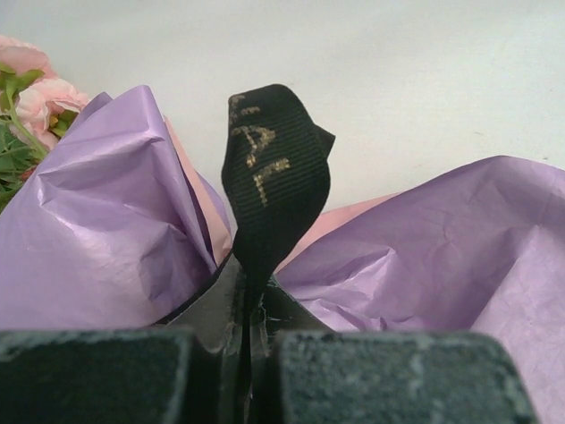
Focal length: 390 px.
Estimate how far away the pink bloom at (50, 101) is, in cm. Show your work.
Real size ≈ 5.5 cm
Endpoints: (29, 130), (66, 81)
Size in the image = √((66 - 29)² + (130 - 81)²) = 61 px
Distance from the camera = focal length × real size / size in the image = 390 × 5.5 / 61 = 35.2 cm
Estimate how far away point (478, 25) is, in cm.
26.2
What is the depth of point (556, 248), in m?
0.15
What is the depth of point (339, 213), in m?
0.17
